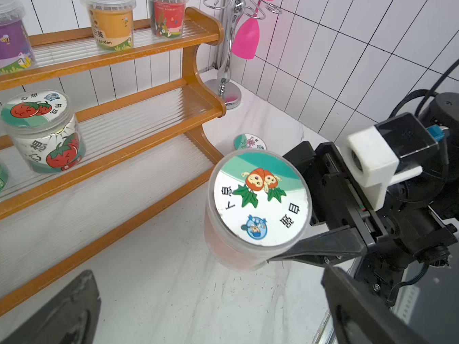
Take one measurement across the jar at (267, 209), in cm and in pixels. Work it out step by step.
Physical size ≈ 7.8 cm
Opposite edges: (206, 207), (312, 212)
Size in pixels = √((312 − 206)² + (212 − 207)²) = 106 px
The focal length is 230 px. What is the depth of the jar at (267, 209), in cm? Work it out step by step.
Distance = focal length × physical size / size in pixels = 230 × 7.8 / 106 = 16.9 cm
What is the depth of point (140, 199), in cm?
49.3
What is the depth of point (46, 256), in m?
0.396
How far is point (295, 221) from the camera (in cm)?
16.4
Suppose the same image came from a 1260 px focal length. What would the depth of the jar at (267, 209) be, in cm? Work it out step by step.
Distance = focal length × physical size / size in pixels = 1260 × 7.8 / 106 = 92.7 cm
